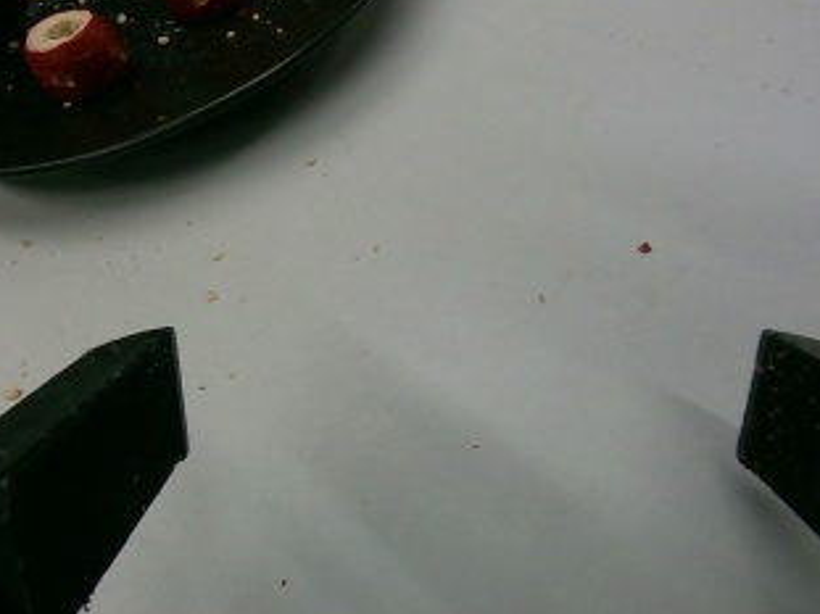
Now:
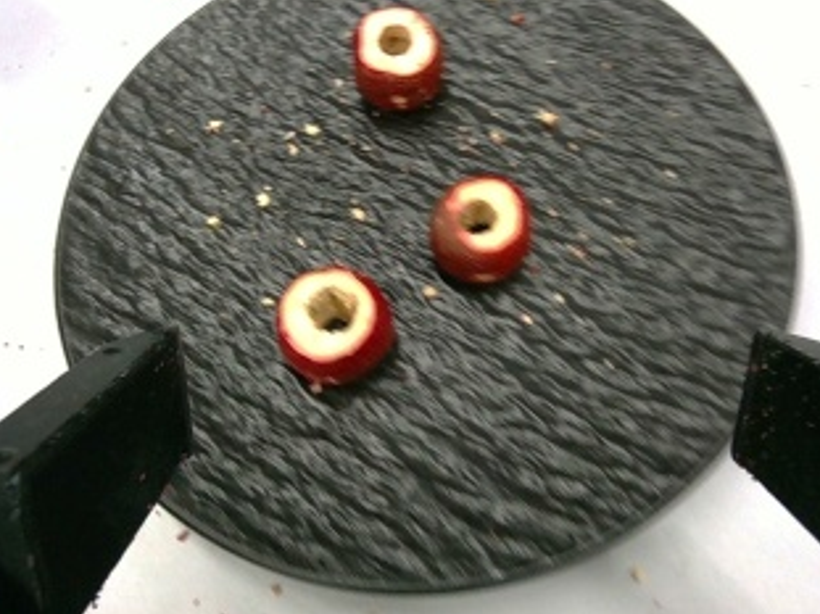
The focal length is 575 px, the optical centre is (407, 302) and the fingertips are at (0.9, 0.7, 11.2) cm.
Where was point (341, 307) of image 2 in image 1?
[71, 25]
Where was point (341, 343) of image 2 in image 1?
[63, 39]
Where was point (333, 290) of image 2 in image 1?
[69, 19]
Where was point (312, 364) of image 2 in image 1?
[43, 59]
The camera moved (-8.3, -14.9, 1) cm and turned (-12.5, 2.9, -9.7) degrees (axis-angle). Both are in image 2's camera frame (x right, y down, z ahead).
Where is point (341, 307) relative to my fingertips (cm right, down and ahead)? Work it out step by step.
Same point in image 1: (71, 25)
Lens distortion: small
Without the rotation = (71, 25) rotated by (12.5, -2.9, 9.7) degrees = (46, -234)
Shift in y = -234 - 307 = -541 px
Pixels from centre = -234 - 302 = -536 px
Depth = (focal length * move down - pixels from centre * move ahead) / shift = (575 * (-14.9) - (-536) * 1) / (-541) = (-8567.5 - (-536)) / (-541) = -8031.5 / (-541) = 14.8 cm
Right of the camera = (x - centre x) * depth / focal length = (341 - 407) * 14.8 / 575 = -1.7 cm
Down from the camera = (y - centre y) * depth / focal length = (307 - 302) * 14.8 / 575 = 0.1 cm
From the fingertips = (right, down, depth) - fingertips = (-1.7, 0.1, 14.8) - (0.9, 0.7, 11.2) = (-2.6, -0.6, 3.6) cm
Would closing now pinch that exact spot? no
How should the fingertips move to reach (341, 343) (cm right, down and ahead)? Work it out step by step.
Same point in image 1: (63, 39)
Lens distortion: small
Without the rotation = (63, 39) rotated by (12.5, -2.9, 9.7) degrees = (35, -217)
Shift in y = -217 - 343 = -560 px
Pixels from centre = -217 - 302 = -519 px
Depth = (focal length * move down - pixels from centre * move ahead) / shift = (575 * (-14.9) - (-519) * 1) / (-560) = (-8567.5 - (-519)) / (-560) = -8048.5 / (-560) = 14.4 cm
Right of the camera = (x - centre x) * depth / focal length = (341 - 407) * 14.4 / 575 = -1.7 cm
Down from the camera = (y - centre y) * depth / focal length = (343 - 302) * 14.4 / 575 = 1.0 cm
From the fingertips = (right, down, depth) - fingertips = (-1.7, 1.0, 14.4) - (0.9, 0.7, 11.2) = (-2.6, 0.3, 3.2) cm
Would closing now pinch that exact spot? no
